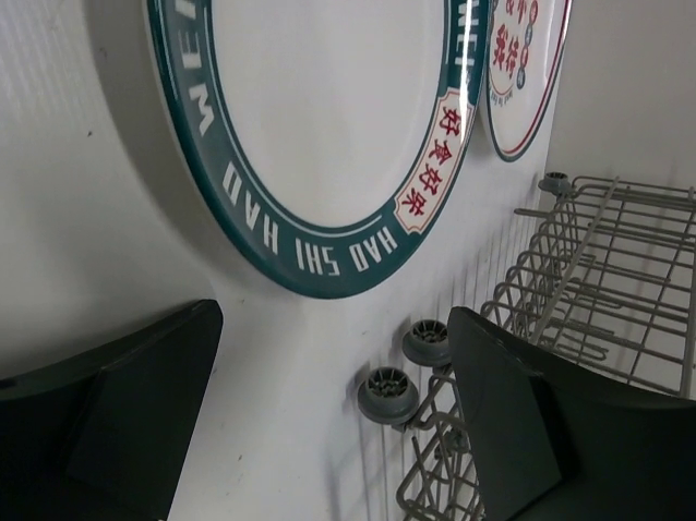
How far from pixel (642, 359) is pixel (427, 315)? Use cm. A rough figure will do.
The distance separating pixel (427, 315) and pixel (642, 359) is roughly 44 centimetres.
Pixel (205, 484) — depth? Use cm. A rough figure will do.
The distance between the lens and pixel (205, 484) is 17 centimetres.
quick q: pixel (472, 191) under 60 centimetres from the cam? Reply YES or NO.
YES
